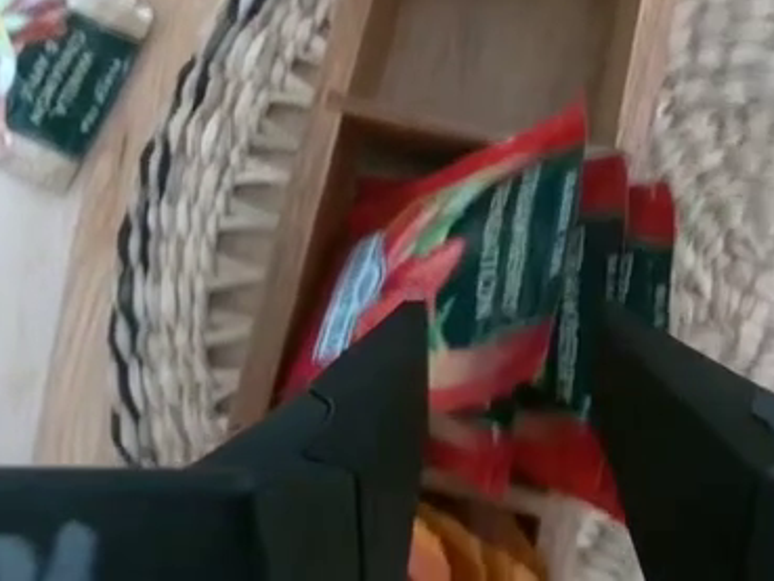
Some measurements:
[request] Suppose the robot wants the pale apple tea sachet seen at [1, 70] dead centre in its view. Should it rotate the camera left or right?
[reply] left
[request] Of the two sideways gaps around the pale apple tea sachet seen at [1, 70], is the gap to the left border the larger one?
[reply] no
